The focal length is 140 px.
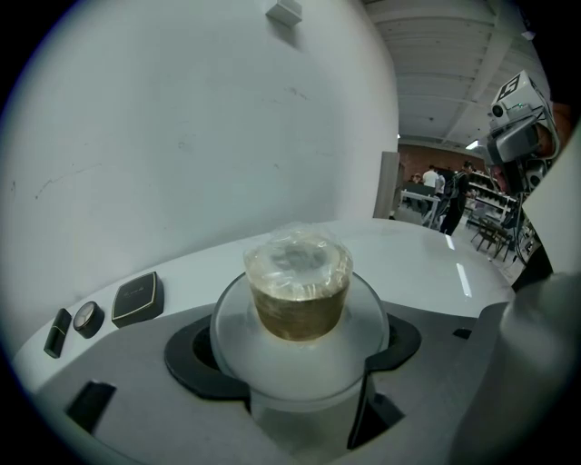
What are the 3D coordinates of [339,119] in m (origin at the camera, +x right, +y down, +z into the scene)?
(0.164, -0.400, 0.390)

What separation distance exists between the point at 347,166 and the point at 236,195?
477mm

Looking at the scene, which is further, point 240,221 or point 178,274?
point 240,221

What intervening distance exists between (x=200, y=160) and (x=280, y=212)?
211 mm

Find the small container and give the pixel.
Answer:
(299, 291)

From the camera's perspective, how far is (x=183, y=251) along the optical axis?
204mm

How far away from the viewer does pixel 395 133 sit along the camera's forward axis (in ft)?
3.47

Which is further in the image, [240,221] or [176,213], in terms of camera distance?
[240,221]

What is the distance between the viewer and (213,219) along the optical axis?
230 mm

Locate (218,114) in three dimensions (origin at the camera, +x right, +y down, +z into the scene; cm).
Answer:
(-12.5, -19.9, 17.2)

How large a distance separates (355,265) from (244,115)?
320mm

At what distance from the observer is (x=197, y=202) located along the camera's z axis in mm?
201

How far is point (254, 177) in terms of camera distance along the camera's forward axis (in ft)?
0.86

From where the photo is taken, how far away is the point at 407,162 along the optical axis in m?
3.86

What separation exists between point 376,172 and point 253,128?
0.95m

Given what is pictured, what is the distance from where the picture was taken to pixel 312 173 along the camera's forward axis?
38.1 cm

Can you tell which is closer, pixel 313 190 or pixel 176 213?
pixel 176 213

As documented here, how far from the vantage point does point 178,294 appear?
0.424ft
